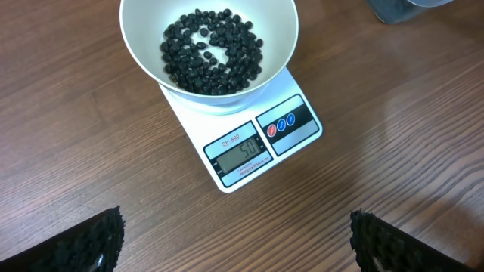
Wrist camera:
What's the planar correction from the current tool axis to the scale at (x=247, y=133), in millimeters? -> 6 millimeters right / 54 millimeters down
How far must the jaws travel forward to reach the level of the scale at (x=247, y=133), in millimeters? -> 196 millimeters
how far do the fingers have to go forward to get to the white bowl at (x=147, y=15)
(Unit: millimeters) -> 214 millimeters
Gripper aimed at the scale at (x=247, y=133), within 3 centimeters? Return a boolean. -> false
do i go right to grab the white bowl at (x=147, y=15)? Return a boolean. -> false
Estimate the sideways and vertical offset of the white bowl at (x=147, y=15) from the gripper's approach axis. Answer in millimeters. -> 100 millimeters left / 74 millimeters up
